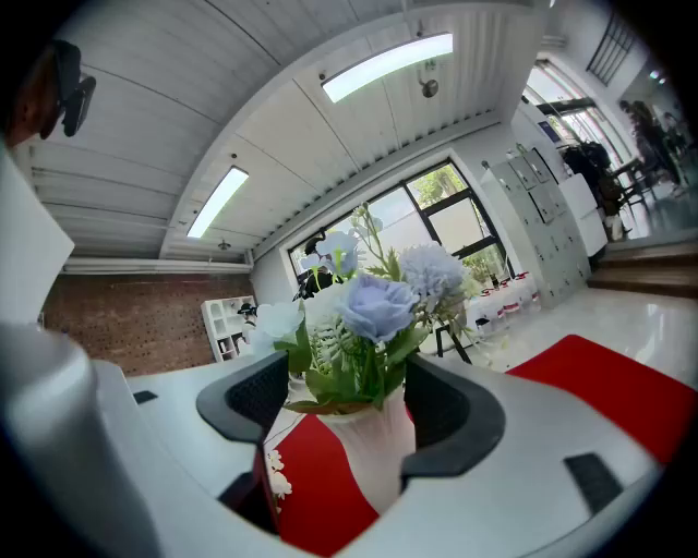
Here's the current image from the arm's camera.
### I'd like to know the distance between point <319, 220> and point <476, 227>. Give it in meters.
They're about 2.647 m apart.

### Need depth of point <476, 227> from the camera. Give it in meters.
Around 2.155 m.

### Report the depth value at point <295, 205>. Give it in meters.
About 2.645 m.

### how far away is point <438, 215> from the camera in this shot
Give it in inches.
Looks like 93.1 in.

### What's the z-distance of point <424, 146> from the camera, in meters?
Estimated at 1.987 m.

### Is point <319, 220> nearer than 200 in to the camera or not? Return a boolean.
True

